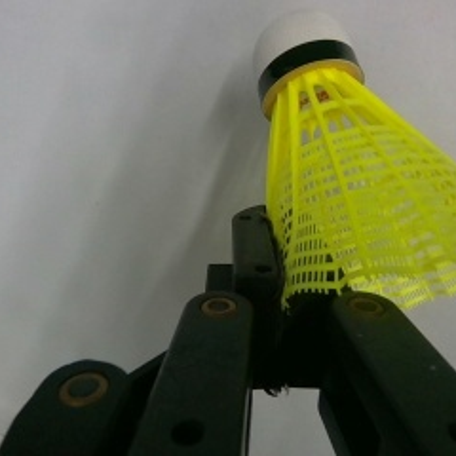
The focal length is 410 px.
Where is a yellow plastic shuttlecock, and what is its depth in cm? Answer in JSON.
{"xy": [394, 228], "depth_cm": 7.8}
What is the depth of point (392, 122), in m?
0.090
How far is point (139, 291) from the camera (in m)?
0.158
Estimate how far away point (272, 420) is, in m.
0.155
